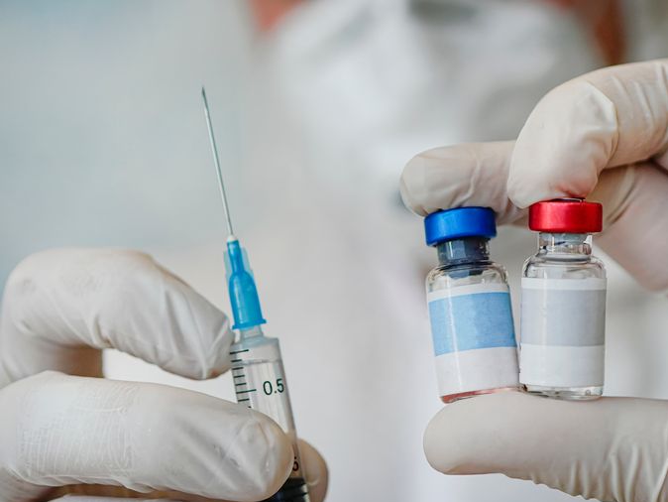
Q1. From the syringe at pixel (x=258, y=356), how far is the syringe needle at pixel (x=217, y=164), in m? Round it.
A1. 0.04 metres

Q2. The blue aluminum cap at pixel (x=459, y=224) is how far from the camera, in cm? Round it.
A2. 21 centimetres

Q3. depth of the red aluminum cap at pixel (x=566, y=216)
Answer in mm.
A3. 201 millimetres

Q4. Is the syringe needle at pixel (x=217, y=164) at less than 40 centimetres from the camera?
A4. yes

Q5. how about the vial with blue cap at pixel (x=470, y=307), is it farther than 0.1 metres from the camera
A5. yes

